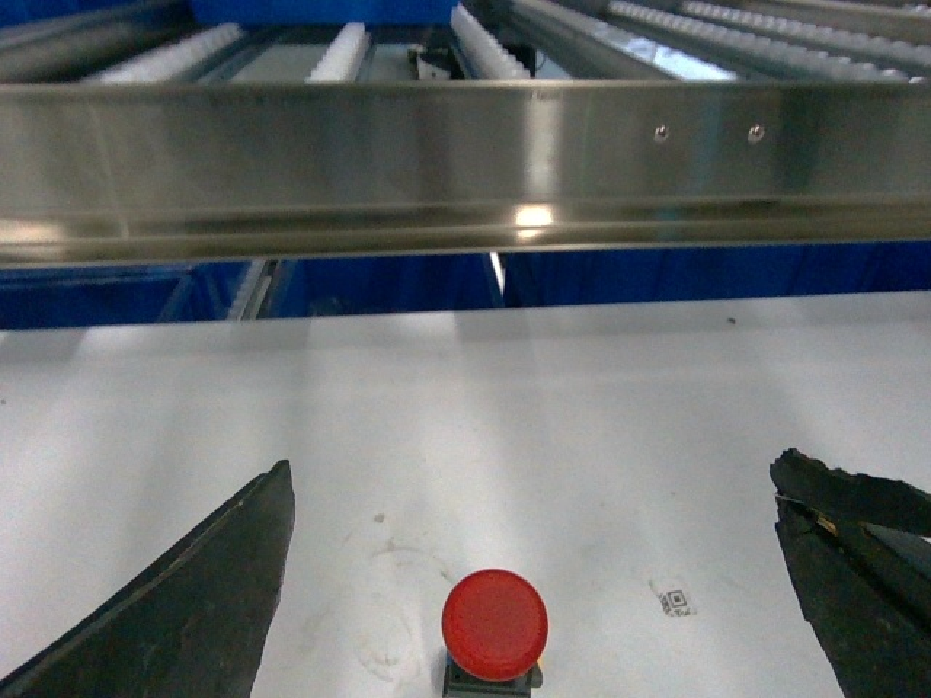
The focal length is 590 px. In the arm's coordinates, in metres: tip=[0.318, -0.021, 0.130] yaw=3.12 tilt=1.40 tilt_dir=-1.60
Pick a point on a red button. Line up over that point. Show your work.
Red button: pixel (495, 626)
Going straight down, the gripper lands: below the image
Gap right in the image ≈ 0.001 m
Gap up in the image ≈ 0.034 m
Image right, in the arm's axes = (cos(yaw), sin(yaw)) = (cos(3.12), sin(3.12)) = (-1.000, 0.022)
Image up, in the arm's axes = (-sin(yaw), cos(yaw)) = (-0.022, -1.000)
Move = gap right * image right + gap up * image up = 0.001 * (-1.000, 0.022) + 0.034 * (-0.022, -1.000) = (-0.002, -0.034) m
Goal = tip + move = (0.318, -0.021) + (-0.002, -0.034) = (0.316, -0.055) m
Length of the move = sqrt((-0.002)^2 + (-0.034)^2) = 0.034 m
Already lined up (within 0.02 m)? 0.034 >= 0.02, so no
